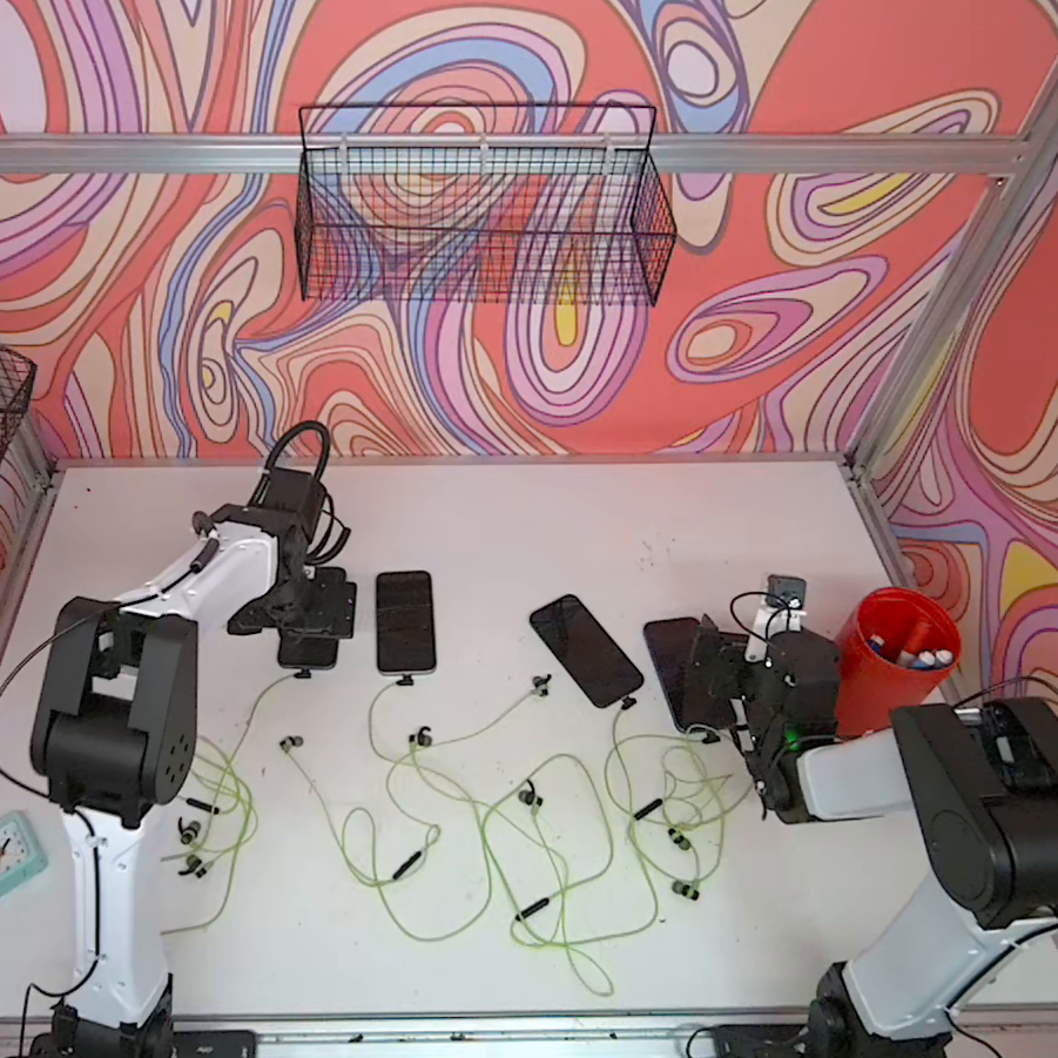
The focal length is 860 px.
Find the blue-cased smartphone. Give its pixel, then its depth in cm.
(671, 641), 103.7 cm
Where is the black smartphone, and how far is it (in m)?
(601, 671), 1.016 m
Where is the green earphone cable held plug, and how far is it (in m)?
(692, 890), 0.848 m
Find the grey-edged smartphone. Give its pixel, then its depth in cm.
(403, 598), 107.5 cm
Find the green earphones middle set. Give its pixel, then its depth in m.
(551, 853), 0.878 m
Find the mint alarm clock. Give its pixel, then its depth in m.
(7, 850), 0.860 m
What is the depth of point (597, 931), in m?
0.834
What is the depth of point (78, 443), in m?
1.238
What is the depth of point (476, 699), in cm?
99.2
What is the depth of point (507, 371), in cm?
116.4
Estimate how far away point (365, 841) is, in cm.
88.2
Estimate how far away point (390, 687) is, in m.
1.003
